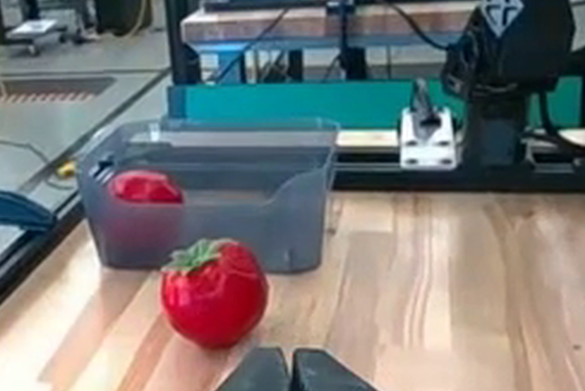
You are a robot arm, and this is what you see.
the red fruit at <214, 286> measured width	62 mm
